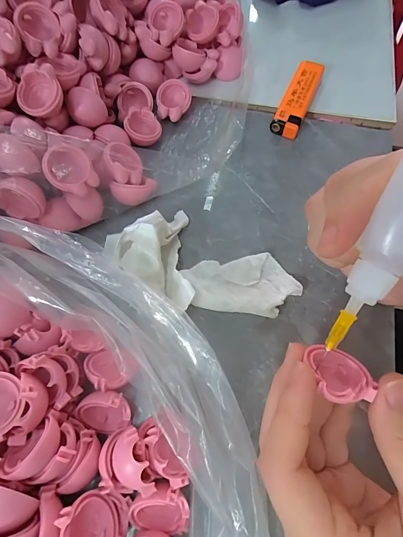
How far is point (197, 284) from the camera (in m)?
0.191
